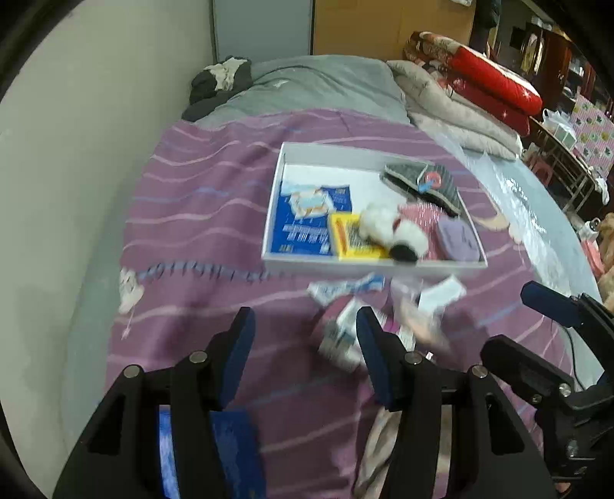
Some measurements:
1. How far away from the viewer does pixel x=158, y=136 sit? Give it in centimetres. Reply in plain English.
49.0 cm from the camera.
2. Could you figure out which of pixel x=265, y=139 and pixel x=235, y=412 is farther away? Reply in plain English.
It would be pixel x=265, y=139.
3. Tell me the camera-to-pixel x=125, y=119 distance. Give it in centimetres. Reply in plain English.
Roughly 33.2 cm from the viewpoint.
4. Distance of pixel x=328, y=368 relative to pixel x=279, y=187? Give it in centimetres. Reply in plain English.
22.8 cm or so.
